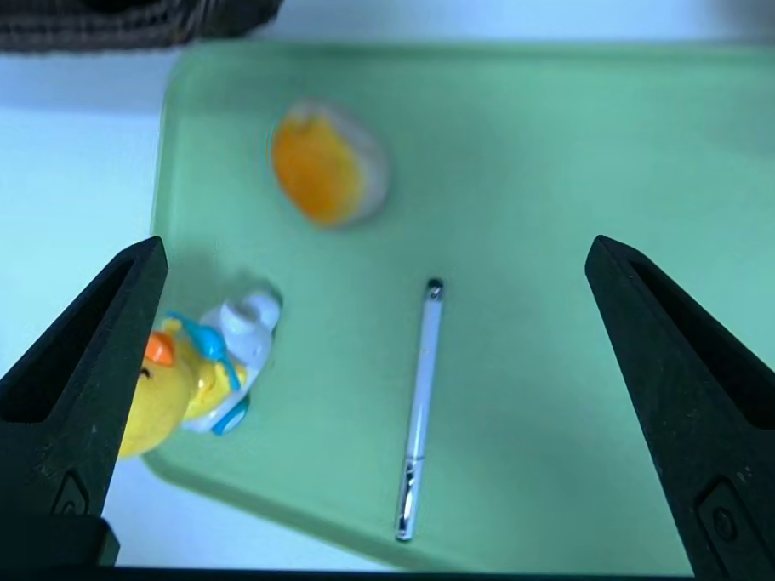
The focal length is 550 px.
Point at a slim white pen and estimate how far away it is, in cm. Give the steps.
Location: (434, 297)
Opposite edges: (404, 540), (435, 279)
Size in pixels = √((435 − 404)² + (540 − 279)²) = 263 px
True size ≈ 13.6 cm
Depth = focal length × true size / size in pixels = 550 × 13.6 / 263 = 28.4 cm
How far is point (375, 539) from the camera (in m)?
0.30
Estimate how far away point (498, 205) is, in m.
0.27
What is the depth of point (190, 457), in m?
0.35
